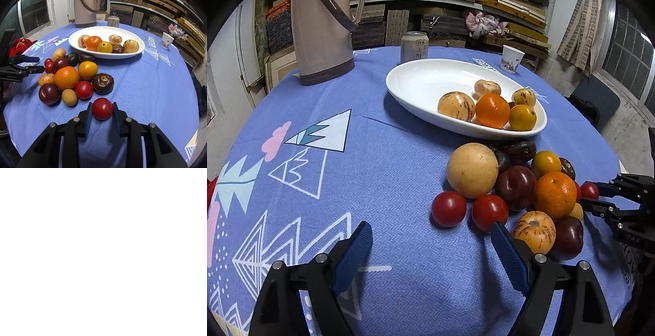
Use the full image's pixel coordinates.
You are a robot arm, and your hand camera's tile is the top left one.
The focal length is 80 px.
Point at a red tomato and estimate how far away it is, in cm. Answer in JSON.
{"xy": [102, 108], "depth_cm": 10.0}
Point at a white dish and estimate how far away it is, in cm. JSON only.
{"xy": [139, 51], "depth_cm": 17.5}
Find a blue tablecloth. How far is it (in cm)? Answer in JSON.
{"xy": [149, 90], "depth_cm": 14.9}
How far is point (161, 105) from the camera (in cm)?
12.8
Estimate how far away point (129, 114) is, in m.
0.122
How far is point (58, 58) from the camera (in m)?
0.147
